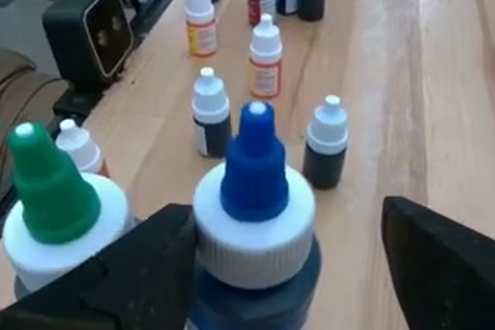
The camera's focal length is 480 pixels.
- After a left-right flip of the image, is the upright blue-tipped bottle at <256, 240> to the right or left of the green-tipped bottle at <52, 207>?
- left
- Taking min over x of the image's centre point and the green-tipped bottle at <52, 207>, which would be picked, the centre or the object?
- the object
